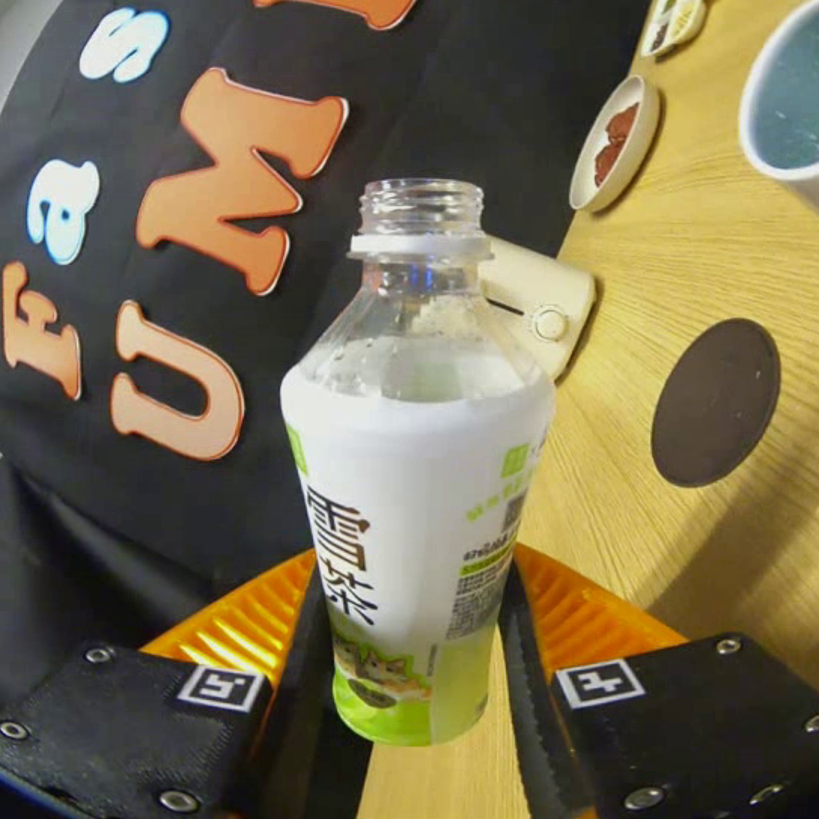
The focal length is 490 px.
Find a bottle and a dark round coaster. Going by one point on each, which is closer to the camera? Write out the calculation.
Bottle: pixel (419, 398), depth ≈ 8.2 cm
Dark round coaster: pixel (720, 387), depth ≈ 19.1 cm
Compare the depths: 8.2 < 19.1
Closer: bottle
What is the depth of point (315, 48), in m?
0.612
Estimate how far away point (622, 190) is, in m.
0.428
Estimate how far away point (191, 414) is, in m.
0.782
